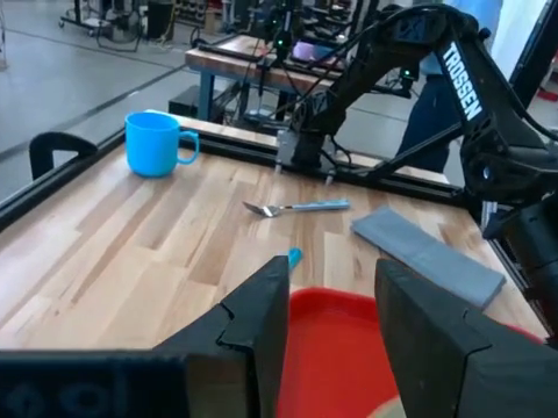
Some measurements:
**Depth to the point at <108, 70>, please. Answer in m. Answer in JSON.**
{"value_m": 4.235}

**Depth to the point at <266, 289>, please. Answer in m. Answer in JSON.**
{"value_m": 0.082}

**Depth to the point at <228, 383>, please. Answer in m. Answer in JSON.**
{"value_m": 0.050}

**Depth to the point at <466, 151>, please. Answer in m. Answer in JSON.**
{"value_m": 0.361}

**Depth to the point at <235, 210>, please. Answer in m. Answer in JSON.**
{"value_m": 0.620}

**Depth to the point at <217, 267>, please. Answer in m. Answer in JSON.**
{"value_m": 0.494}

